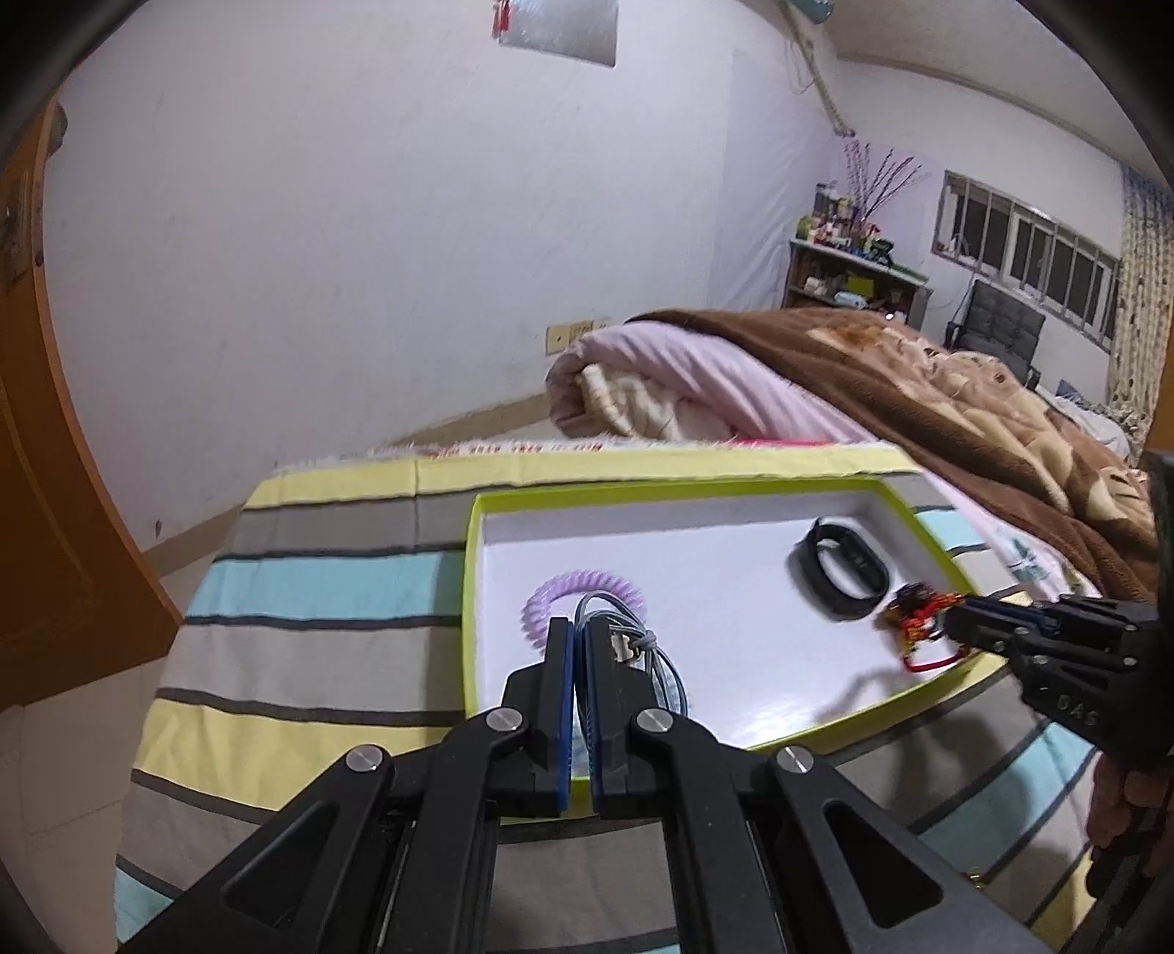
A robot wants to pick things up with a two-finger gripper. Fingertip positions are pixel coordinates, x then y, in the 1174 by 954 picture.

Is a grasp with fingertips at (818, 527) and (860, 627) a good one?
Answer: Yes

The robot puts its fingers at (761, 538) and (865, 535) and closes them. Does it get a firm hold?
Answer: No

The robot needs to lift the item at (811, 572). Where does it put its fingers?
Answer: [[782, 583], [894, 575]]

